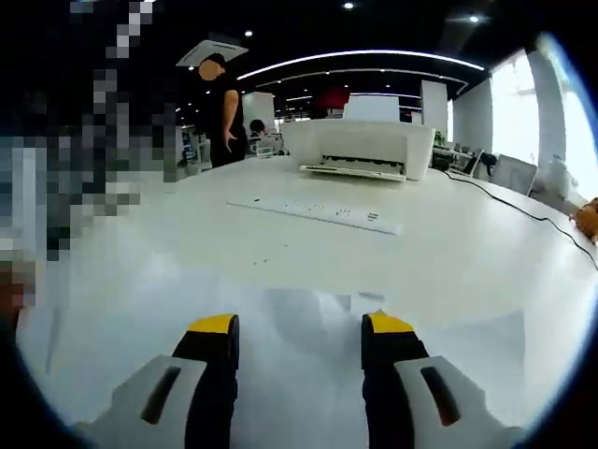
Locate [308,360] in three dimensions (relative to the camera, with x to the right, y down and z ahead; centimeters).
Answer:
(0.5, 7.8, 9.5)

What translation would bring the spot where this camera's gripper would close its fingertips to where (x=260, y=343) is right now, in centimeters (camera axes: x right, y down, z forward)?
(-3.6, 1.8, -2.1)

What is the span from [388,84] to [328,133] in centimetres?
588.2

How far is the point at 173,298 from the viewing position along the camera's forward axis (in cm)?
13.9

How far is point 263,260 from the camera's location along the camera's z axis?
19.0 cm

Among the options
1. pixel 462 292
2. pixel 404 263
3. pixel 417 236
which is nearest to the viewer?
pixel 462 292

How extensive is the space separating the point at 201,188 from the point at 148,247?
30.4 cm

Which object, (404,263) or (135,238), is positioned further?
(135,238)

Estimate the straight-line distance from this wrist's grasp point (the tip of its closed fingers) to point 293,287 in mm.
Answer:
32

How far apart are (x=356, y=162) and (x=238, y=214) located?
1.284 feet

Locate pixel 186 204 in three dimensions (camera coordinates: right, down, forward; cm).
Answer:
(-24.6, -4.9, 37.4)

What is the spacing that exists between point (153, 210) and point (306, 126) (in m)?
0.463

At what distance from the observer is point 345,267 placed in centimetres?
17.2

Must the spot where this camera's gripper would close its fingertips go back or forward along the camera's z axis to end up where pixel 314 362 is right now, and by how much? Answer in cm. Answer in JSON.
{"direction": "back", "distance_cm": 3.4}

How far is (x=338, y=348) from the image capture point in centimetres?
10.1

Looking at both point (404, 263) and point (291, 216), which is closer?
point (404, 263)

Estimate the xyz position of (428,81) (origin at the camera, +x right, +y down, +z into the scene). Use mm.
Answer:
(3219, -3637, 3084)

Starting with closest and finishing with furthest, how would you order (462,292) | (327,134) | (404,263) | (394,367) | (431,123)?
1. (394,367)
2. (462,292)
3. (404,263)
4. (327,134)
5. (431,123)

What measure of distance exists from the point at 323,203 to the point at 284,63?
4408 millimetres

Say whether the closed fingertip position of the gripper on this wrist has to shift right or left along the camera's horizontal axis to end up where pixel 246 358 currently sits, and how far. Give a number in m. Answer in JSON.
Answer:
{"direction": "left", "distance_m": 0.044}

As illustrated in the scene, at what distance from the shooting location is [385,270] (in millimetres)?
163

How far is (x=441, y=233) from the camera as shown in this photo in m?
0.208

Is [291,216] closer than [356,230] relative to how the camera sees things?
No

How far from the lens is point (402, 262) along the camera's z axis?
16.9 cm

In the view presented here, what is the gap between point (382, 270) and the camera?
0.534 feet

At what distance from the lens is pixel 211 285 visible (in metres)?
0.157

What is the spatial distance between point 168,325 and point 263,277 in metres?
0.094
